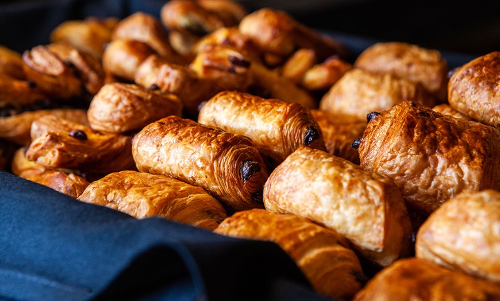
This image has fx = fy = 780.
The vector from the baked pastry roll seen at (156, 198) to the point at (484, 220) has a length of seven inches.
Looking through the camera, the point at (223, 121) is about nineteen inches away.
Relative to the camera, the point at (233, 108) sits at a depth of nineteen inches.
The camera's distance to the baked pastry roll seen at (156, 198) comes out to sixteen inches.
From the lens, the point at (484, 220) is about fourteen inches away.
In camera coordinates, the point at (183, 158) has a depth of eighteen inches.
